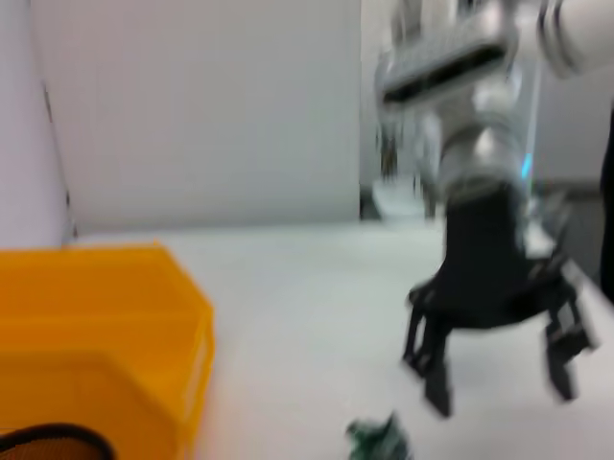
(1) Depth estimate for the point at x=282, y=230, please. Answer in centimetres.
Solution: 80.0 centimetres.
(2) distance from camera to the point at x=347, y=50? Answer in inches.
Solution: 28.8 inches.
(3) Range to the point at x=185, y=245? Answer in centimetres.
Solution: 76.1 centimetres.
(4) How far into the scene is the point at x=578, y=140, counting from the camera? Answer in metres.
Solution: 2.578 metres.
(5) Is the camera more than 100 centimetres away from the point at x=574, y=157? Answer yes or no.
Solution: Yes.
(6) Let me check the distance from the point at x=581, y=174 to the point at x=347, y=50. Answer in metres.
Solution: 2.249 metres.
